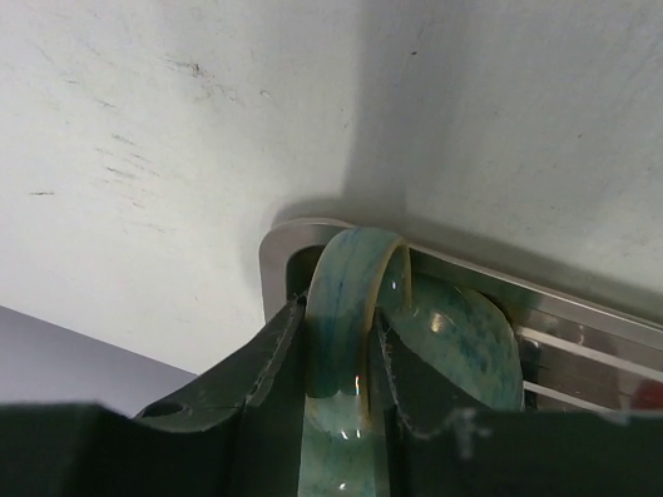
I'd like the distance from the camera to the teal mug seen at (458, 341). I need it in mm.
Roughly 157 mm.
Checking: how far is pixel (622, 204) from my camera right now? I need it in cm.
12.6 cm from the camera.
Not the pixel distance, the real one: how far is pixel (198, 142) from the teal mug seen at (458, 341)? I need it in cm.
Somewhere around 10.8 cm.
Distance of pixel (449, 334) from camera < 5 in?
No
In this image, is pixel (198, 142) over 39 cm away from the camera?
No
